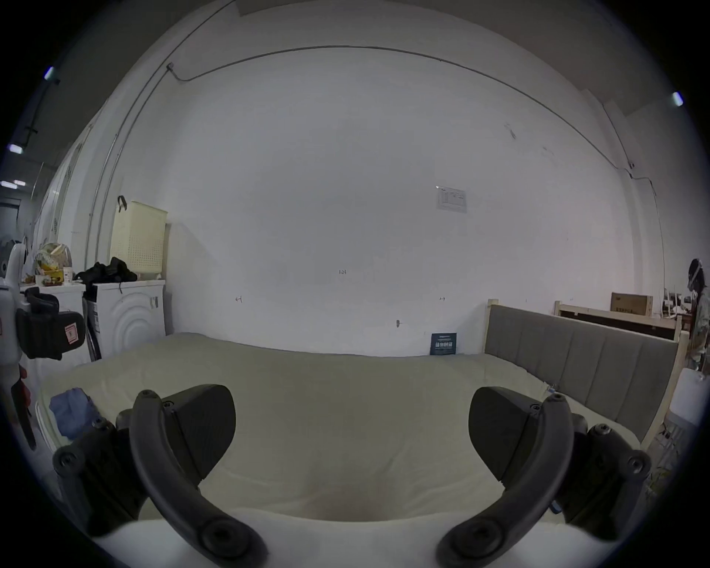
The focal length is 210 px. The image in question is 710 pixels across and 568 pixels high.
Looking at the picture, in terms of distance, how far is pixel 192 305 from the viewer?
116.7 centimetres

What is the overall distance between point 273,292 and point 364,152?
3.387 ft

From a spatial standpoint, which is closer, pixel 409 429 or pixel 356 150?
pixel 409 429

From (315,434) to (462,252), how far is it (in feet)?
3.995

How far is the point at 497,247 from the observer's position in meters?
1.190

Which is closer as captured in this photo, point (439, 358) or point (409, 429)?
point (409, 429)

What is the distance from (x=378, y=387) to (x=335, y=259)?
0.715 meters

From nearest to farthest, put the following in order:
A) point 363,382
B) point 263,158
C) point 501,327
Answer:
point 363,382 → point 501,327 → point 263,158

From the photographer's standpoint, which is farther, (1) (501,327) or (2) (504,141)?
(2) (504,141)

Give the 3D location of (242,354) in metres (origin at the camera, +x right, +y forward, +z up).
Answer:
(-0.588, 0.955, -0.363)

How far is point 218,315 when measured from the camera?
1173 mm

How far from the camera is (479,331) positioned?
119.8cm

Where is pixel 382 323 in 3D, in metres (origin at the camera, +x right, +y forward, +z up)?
(0.156, 1.188, -0.225)

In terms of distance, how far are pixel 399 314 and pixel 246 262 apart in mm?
966

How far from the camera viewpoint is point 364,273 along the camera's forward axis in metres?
1.180

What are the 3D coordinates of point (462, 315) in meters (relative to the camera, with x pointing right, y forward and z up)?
(0.671, 1.197, -0.191)

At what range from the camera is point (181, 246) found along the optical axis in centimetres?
115.7

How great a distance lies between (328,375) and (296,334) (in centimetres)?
40.8

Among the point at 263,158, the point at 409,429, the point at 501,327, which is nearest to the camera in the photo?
the point at 409,429

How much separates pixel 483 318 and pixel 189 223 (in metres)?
2.113

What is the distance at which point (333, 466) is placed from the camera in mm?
354

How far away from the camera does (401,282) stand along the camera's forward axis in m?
1.186

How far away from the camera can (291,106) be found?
114.9cm
